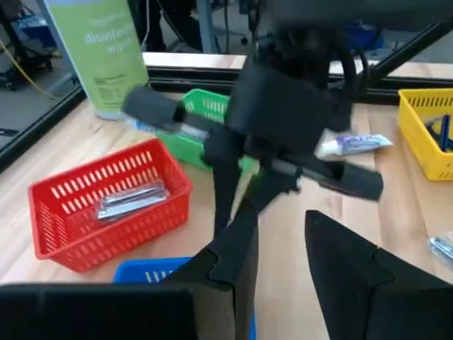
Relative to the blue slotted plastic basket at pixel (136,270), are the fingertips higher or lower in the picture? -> The fingertips are higher in the picture.
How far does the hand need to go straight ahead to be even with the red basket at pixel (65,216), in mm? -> 224mm from the fingertips.
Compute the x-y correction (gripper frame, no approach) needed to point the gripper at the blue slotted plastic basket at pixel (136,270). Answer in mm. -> Move 111mm left and 110mm down.
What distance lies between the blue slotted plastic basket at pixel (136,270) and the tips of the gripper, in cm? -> 19.5cm, roughly.
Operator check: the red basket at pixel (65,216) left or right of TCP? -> The red basket at pixel (65,216)? left.
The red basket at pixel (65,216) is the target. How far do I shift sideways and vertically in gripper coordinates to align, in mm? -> Move the gripper 237mm left and 117mm down.
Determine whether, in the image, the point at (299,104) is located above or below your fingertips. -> In the image, the point at (299,104) is above the fingertips.
